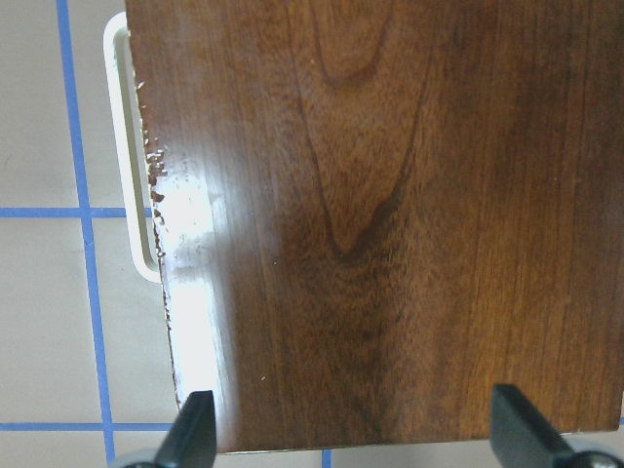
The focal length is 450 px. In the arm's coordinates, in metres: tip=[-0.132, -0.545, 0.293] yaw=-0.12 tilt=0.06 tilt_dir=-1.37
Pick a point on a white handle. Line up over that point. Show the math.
White handle: at (115, 33)
Spot straight below the gripper: (335, 311)
Error right in the picture ≈ -0.126 m
Error up in the picture ≈ 0.159 m
Picture right, in the arm's axes = (cos(yaw), sin(yaw)) = (cos(-0.12), sin(-0.12)) = (0.993, -0.120)
Picture up, in the arm's axes = (-sin(yaw), cos(yaw)) = (0.120, 0.993)
Move = error right · picture right + error up · picture up = -0.126 · (0.993, -0.120) + 0.159 · (0.120, 0.993) = (-0.106, 0.173) m
Goal = tip + move = (-0.132, -0.545) + (-0.106, 0.173) = (-0.238, -0.372) m
Length of the move = √((-0.106)² + 0.173²) = 0.203 m
Lined up before moving (within 0.02 m)? 0.203 ≥ 0.02, so no
